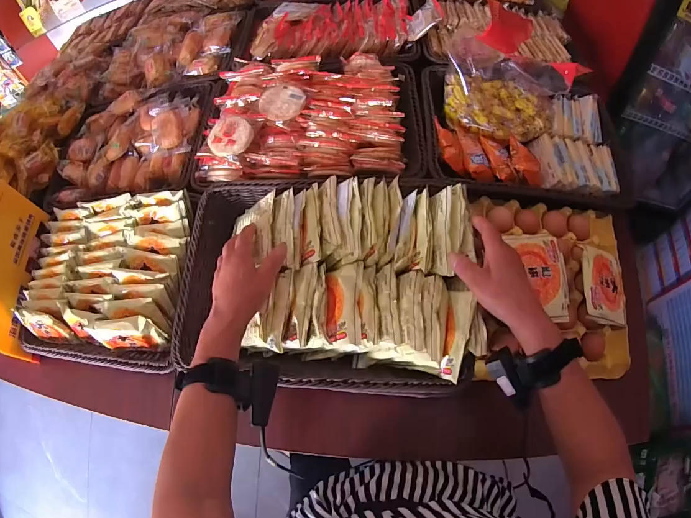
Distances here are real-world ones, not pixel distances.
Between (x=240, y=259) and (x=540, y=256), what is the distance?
401 millimetres

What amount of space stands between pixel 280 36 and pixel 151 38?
1.110ft

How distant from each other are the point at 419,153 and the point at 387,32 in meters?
0.33

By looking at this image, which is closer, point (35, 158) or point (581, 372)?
point (581, 372)

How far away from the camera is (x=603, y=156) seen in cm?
59.5

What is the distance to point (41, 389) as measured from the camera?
1.908 feet

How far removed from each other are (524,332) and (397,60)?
575 millimetres

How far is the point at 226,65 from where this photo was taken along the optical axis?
74.5cm

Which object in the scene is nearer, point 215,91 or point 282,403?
point 282,403

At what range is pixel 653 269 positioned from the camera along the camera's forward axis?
1277 mm

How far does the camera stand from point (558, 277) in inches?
18.81

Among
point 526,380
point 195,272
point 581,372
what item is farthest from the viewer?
point 195,272

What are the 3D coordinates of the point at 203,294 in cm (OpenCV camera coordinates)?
(-20.4, 5.0, 52.3)

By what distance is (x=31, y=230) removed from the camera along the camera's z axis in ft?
1.86

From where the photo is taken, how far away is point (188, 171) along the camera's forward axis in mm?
616

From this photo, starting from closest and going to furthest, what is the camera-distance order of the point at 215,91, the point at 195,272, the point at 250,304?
1. the point at 250,304
2. the point at 195,272
3. the point at 215,91

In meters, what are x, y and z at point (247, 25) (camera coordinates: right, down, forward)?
(-0.233, -0.585, 0.797)

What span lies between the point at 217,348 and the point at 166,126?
461 millimetres

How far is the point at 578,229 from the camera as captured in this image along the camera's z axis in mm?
570

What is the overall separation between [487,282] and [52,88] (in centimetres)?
113.3

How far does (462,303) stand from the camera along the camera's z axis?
437 millimetres

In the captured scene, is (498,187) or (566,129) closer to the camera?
(498,187)

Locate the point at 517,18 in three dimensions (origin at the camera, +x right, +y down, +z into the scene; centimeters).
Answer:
(32.4, -45.2, 55.4)
